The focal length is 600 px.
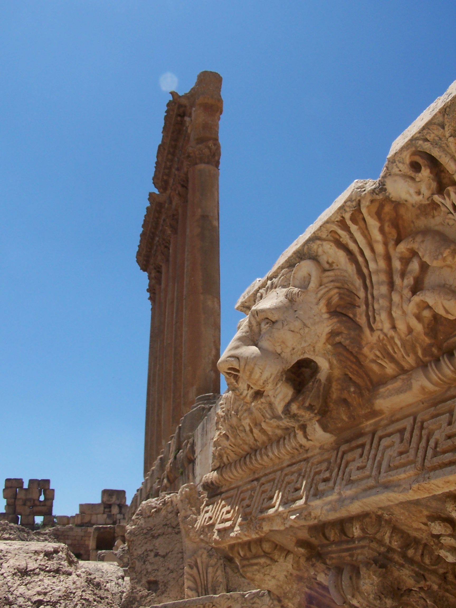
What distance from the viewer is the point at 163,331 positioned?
16.3m

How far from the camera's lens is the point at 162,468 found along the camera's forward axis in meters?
9.70

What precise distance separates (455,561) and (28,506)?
928 inches

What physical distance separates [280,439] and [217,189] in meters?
8.37

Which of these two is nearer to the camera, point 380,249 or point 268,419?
point 380,249

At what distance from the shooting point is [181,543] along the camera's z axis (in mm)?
5102

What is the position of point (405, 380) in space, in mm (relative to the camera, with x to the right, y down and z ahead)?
(798, 347, 2707)

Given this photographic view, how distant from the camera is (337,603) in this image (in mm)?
3238

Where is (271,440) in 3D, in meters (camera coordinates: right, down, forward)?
(0.27, 0.87, 3.83)

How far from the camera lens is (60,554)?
5.01m

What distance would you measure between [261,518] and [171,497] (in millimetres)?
1857

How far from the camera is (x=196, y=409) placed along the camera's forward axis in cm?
765

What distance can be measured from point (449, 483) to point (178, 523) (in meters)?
3.37

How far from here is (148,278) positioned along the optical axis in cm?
1903

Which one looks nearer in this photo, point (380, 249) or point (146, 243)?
point (380, 249)

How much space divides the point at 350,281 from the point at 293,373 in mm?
654

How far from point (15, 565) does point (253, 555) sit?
6.32 ft

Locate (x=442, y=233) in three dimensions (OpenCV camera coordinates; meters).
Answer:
(0.90, -0.30, 2.52)

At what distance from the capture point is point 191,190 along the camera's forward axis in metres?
11.5

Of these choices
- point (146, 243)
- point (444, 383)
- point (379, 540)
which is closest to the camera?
point (444, 383)

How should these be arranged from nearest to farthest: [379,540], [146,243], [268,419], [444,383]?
[444,383]
[379,540]
[268,419]
[146,243]

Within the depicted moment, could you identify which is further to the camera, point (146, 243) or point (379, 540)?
point (146, 243)

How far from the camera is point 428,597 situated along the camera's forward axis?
2.99m
